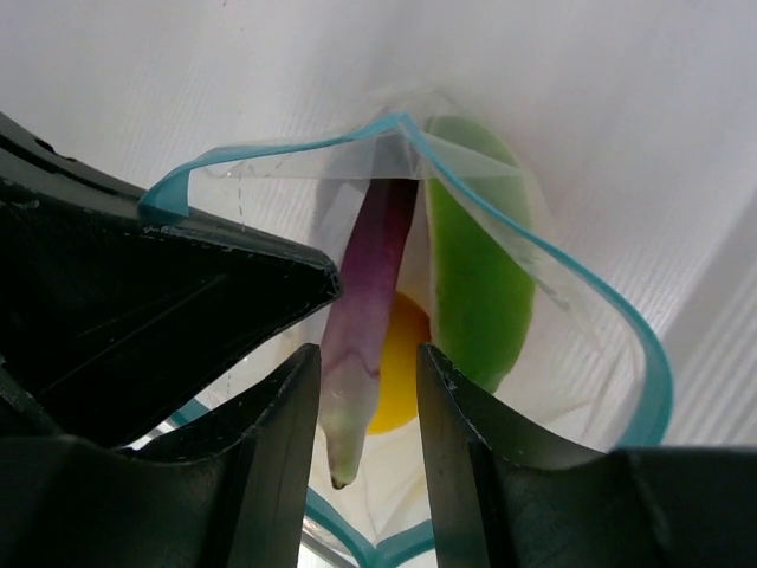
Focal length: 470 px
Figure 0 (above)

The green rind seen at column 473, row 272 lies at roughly 220 mm from the camera.
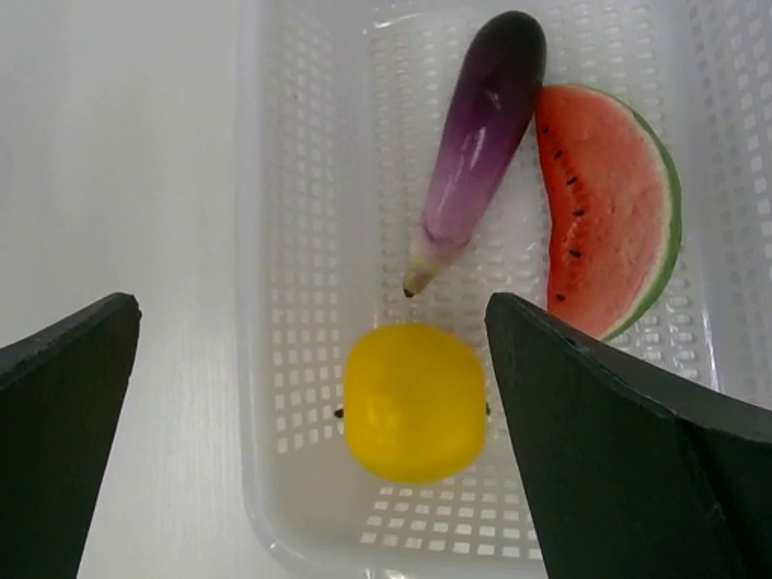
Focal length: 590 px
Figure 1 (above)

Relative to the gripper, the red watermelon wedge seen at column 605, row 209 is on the right.
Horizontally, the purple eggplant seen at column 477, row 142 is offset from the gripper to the right.
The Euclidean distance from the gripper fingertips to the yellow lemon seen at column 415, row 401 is 156 mm.
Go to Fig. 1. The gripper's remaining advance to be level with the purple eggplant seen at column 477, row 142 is 156 mm.
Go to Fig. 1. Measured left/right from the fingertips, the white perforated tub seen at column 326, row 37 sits 5 mm to the right.
